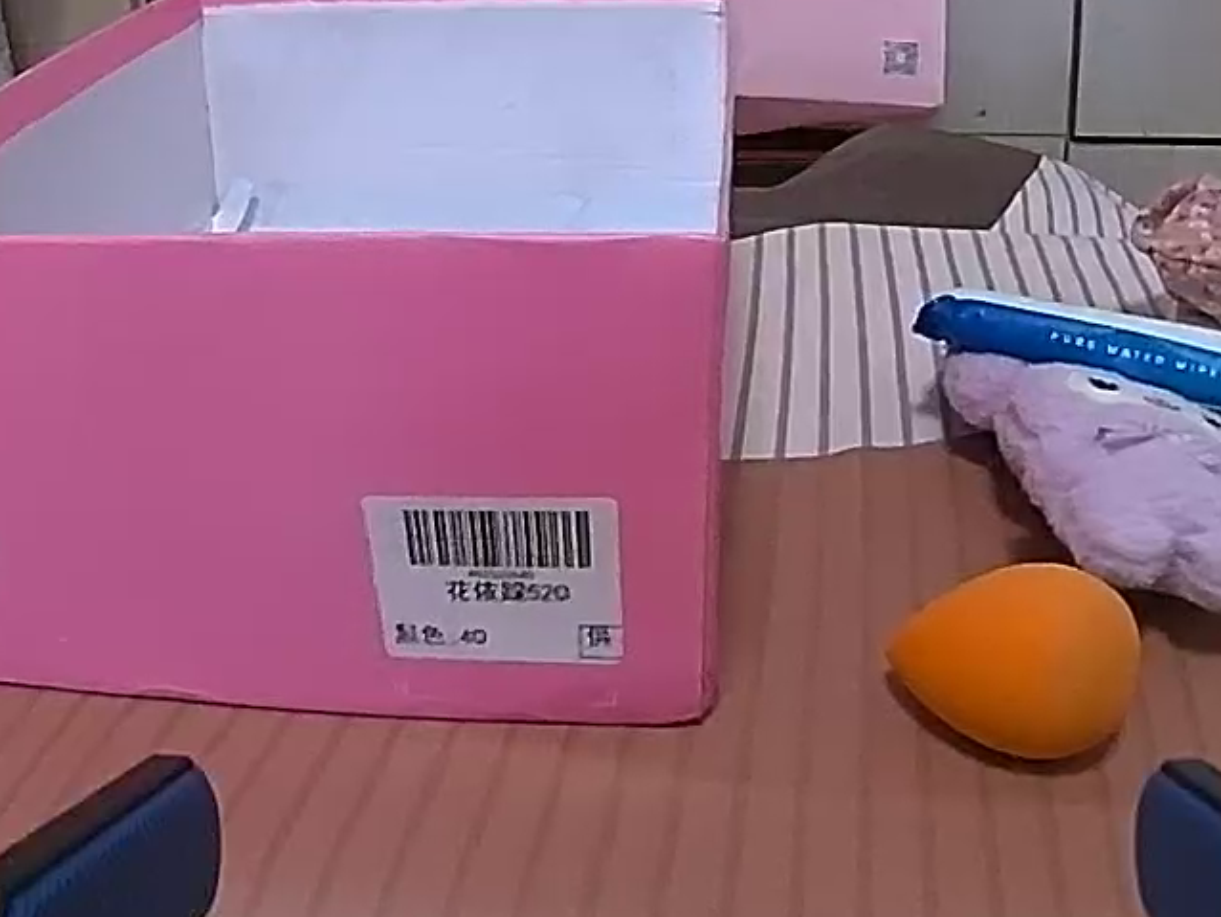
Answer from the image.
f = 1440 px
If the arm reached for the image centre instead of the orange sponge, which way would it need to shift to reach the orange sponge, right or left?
right
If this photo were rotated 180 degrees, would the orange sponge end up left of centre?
yes
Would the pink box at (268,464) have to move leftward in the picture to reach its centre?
no
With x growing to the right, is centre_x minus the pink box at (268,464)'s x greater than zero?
yes
